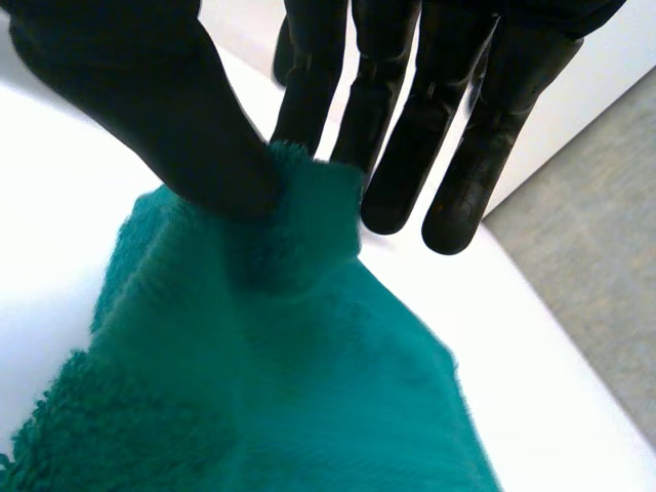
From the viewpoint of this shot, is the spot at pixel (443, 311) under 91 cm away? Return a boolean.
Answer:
true
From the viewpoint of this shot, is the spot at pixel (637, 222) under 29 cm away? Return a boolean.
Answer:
false
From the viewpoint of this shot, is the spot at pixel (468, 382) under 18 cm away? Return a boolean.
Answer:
false
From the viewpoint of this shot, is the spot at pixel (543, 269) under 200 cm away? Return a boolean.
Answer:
true
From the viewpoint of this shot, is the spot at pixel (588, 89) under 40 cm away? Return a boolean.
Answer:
false
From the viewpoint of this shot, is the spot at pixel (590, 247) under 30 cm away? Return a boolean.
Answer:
false
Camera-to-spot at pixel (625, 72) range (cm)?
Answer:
66.6 cm
